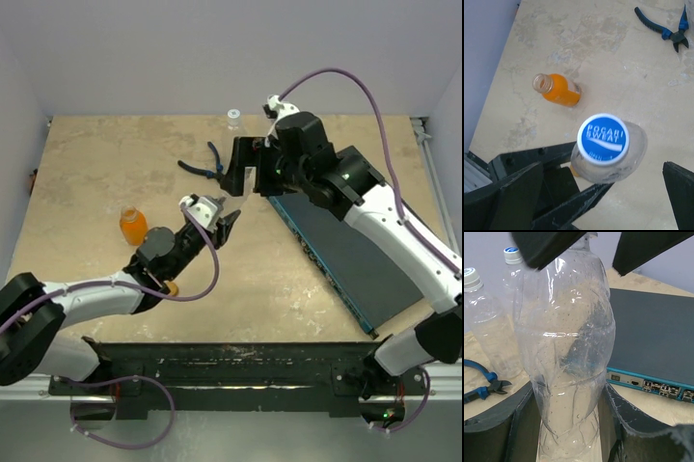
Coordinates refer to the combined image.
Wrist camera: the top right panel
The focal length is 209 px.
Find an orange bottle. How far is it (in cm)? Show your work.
Pixel: (560, 90)
Endpoints: (552, 102), (561, 75)
Size in the image = sqrt((561 - 552)^2 + (102 - 75)^2) = 28 px
True size ≈ 6.1 cm
Depth = focal length * true size / size in the image = 209 * 6.1 / 28 = 45.5 cm
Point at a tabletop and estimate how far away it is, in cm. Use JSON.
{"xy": [639, 96], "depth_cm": 44.7}
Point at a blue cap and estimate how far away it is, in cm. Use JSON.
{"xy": [603, 138], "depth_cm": 11.5}
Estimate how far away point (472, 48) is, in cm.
60.3
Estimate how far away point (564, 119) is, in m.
0.521
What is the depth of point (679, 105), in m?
0.410
